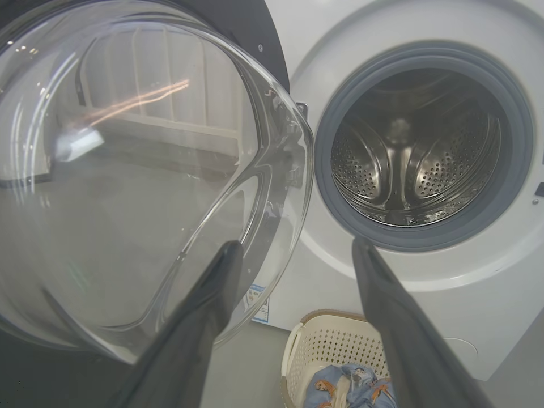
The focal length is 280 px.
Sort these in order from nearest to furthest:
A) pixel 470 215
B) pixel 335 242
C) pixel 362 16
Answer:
pixel 362 16 → pixel 470 215 → pixel 335 242

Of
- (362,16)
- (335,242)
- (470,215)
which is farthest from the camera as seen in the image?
(335,242)

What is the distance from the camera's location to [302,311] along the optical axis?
0.61m

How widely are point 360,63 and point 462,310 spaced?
463 mm

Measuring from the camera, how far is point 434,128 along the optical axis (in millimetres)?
409

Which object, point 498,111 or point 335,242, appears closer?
point 498,111

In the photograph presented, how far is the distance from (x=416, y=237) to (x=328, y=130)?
0.796 feet

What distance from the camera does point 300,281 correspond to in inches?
22.52

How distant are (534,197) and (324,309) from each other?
414 millimetres

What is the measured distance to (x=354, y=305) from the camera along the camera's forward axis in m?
0.55

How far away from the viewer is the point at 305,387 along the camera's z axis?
529mm

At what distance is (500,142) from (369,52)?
0.23m

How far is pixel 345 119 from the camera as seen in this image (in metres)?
0.42

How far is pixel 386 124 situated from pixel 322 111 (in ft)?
0.36

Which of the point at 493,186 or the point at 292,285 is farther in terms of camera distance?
the point at 292,285

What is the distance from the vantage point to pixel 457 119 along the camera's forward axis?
1.264 feet

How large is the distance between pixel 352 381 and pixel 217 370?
26.9 centimetres

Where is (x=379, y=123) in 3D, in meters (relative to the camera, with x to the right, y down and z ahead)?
(0.170, -0.128, 0.432)

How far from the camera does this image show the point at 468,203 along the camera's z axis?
0.43m

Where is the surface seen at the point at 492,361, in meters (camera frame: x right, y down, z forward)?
(0.438, 0.317, 0.515)

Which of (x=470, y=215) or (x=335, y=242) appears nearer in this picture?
(x=470, y=215)

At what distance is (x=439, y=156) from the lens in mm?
431

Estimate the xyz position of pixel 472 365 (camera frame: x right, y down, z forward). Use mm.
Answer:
(407, 331, 531)
